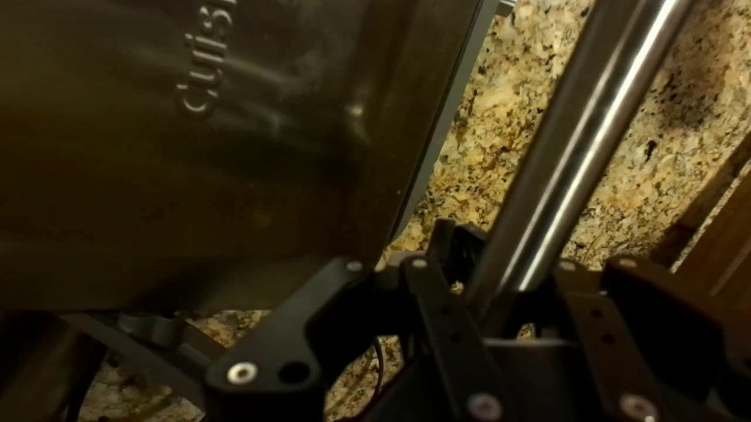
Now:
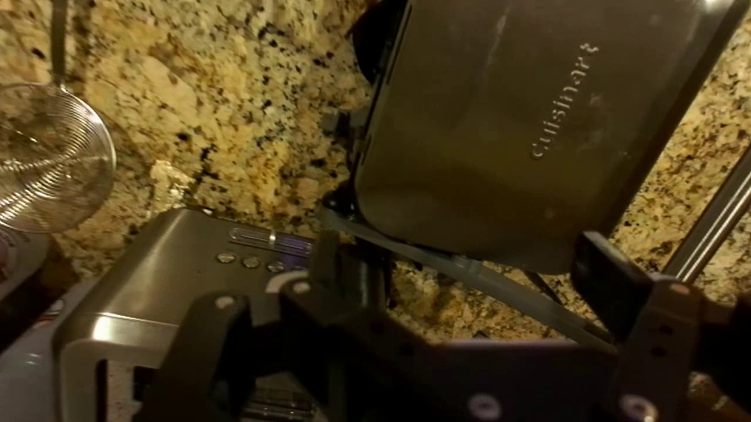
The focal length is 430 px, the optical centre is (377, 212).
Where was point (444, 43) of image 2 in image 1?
out of view
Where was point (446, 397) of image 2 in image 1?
on the gripper
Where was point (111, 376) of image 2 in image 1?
out of view
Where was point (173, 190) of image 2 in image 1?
out of view
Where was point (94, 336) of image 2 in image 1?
out of view
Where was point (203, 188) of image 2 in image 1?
out of view
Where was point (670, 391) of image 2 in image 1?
on the gripper
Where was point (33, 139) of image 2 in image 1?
out of view
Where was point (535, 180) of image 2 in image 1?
[205, 156]
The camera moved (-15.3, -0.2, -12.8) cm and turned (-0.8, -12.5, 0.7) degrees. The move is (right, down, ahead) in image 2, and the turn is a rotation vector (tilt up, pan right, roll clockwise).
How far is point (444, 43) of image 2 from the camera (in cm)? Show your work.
In image 1: out of view, so can't triangulate
Estimated depth ~ 28.0 cm
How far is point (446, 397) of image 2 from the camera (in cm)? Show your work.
In image 1: it moves with the camera, so can't triangulate
Estimated depth ~ 7.0 cm
